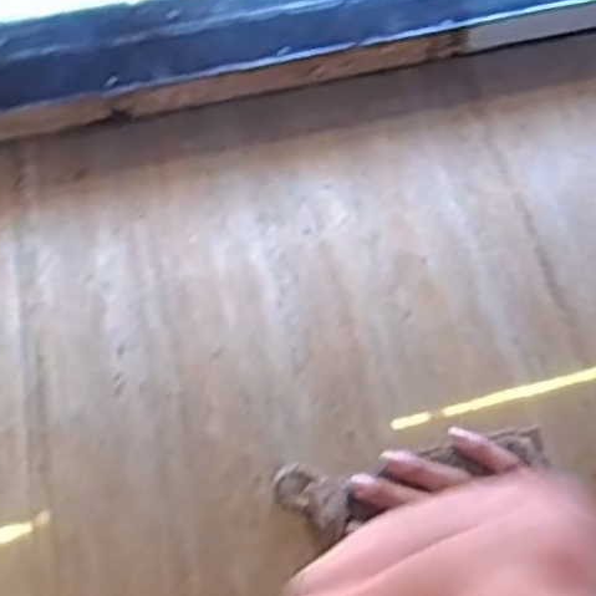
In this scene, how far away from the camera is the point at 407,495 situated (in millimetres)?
576

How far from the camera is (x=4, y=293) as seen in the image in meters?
0.669

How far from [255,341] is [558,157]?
266 mm

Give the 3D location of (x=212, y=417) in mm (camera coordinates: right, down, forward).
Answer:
(-54, 76, 628)

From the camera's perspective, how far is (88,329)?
2.148 feet

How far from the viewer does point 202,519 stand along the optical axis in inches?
23.43

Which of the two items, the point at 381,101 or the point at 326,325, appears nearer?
the point at 326,325

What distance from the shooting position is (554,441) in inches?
23.50

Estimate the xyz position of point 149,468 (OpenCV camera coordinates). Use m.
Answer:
(-0.090, 0.104, 0.614)

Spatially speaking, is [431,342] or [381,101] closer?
[431,342]

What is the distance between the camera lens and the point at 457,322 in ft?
2.078

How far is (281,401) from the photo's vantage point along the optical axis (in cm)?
62.7

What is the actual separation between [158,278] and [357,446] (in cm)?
18.3

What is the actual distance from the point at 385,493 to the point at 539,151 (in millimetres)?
285

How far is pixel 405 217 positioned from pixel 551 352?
0.145m

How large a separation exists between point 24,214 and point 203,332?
0.547 feet

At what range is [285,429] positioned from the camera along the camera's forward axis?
621mm

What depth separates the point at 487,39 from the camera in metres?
0.721

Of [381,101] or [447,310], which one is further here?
[381,101]

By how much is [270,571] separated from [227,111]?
13.43 inches

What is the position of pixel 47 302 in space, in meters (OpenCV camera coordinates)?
(-0.168, 0.001, 0.664)
